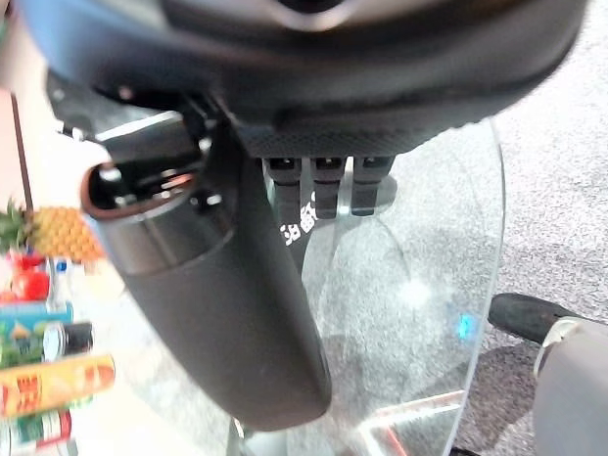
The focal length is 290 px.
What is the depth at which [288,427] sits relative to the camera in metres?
0.115

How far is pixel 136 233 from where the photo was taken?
2.37 inches

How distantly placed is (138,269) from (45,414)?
70.3 centimetres

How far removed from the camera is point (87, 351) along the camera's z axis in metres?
0.590

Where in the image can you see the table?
(419,258)

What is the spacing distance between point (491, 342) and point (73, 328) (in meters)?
0.806

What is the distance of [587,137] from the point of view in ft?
1.691

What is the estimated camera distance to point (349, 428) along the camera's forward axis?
0.701 feet

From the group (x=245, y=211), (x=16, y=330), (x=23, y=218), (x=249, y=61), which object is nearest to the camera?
(x=249, y=61)

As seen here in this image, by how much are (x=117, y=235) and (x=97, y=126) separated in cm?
2.2

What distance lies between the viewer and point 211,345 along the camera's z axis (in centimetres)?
8.1

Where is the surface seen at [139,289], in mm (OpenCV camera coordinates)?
(-40, 15, 71)

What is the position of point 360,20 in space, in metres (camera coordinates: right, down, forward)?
(0.008, -0.030, 0.044)

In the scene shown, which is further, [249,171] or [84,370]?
[84,370]

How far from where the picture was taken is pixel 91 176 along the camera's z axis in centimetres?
6.7

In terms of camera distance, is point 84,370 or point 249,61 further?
point 84,370

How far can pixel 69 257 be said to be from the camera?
20.12 inches

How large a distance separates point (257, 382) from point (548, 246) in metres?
0.623
